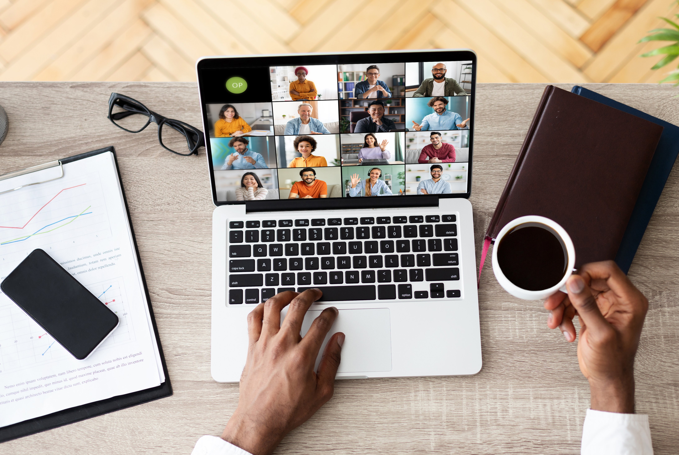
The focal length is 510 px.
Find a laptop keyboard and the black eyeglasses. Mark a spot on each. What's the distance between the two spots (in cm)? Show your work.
Laptop keyboard: pixel (344, 257), depth ≈ 60.5 cm
Black eyeglasses: pixel (144, 116), depth ≈ 66.3 cm
Difference in the image plane ≈ 31.3 cm
Depth difference = 66.3 - 60.5 = 5.8 cm
Total distance = sqrt(difference in the image plane^2 + depth difference^2) = sqrt(31.3^2 + 5.8^2) = 31.8 cm
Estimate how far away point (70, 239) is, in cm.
61.7
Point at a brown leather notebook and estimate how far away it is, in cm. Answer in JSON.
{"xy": [578, 172], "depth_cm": 59.3}
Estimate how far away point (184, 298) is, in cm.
61.9
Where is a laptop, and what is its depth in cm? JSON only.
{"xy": [345, 202], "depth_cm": 61.6}
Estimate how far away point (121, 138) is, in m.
0.657
